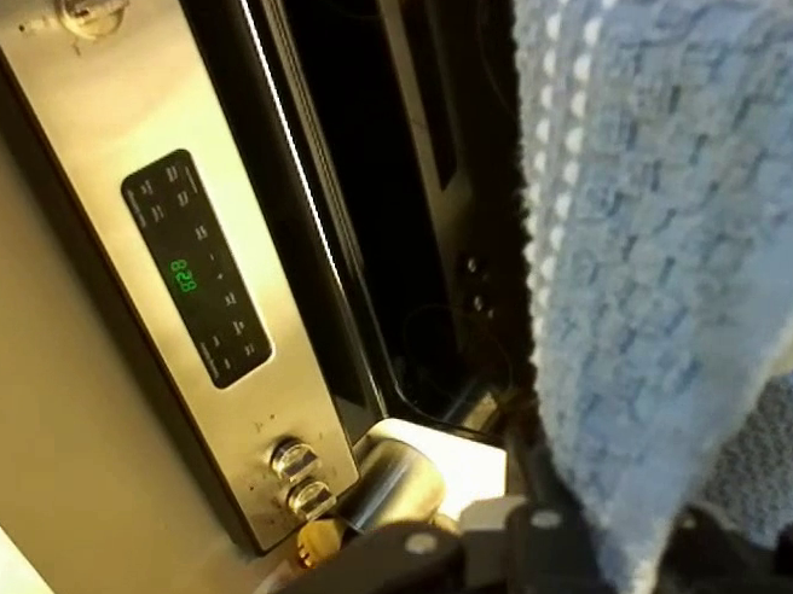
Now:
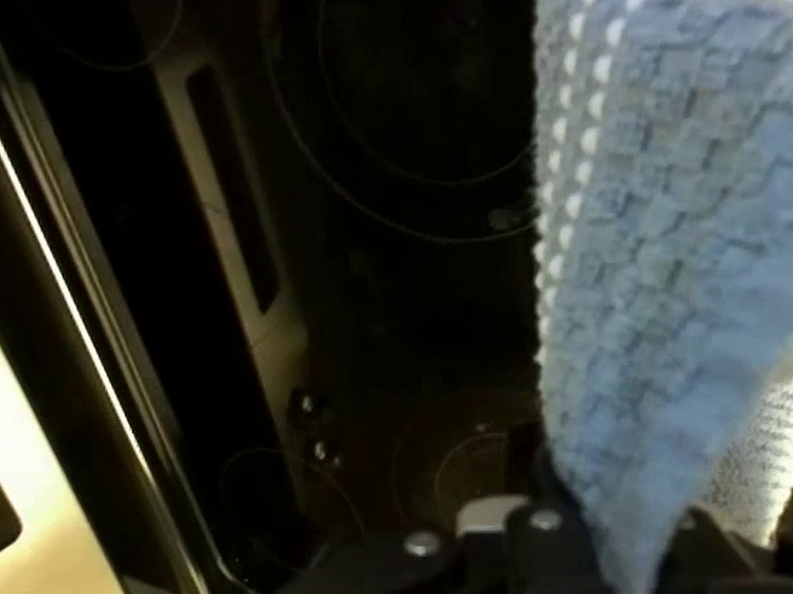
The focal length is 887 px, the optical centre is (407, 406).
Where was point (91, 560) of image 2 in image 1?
[312, 376]
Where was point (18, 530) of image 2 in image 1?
[269, 352]
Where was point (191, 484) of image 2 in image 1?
[379, 325]
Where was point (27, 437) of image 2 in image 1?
[277, 288]
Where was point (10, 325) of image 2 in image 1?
[262, 200]
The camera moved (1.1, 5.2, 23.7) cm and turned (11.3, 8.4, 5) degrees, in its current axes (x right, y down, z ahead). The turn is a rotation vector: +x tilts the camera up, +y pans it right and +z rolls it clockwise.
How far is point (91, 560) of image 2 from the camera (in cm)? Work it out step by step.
Same point in image 1: (312, 376)
Lens distortion: small
With the camera's turn undone = (312, 376) rotated by (-11.3, -8.4, -5) degrees = (180, 569)
Disparity in x = 180 − 91 = 89 px
Pixels from centre = 180 − 407 = -227 px
Depth = (focal length × move right − pixels from centre × move ahead) ÷ disparity = (887 × 1.1 − (-227) × 23.7) ÷ 89 = (975.7 − (-5379.9)) ÷ 89 = 6355.6 ÷ 89 = 71.4 cm
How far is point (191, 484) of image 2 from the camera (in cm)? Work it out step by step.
Same point in image 1: (379, 325)
Lens distortion: small
With the camera's turn undone = (379, 325) rotated by (-11.3, -8.4, -5) degrees = (247, 509)
Disparity in x = 247 − 191 = 56 px
Pixels from centre = 247 − 407 = -160 px
Depth = (focal length × move right − pixels from centre × move ahead) ÷ disparity = (887 × 1.1 − (-160) × 23.7) ÷ 56 = (975.7 − (-3792)) ÷ 56 = 4767.7 ÷ 56 = 85.1 cm
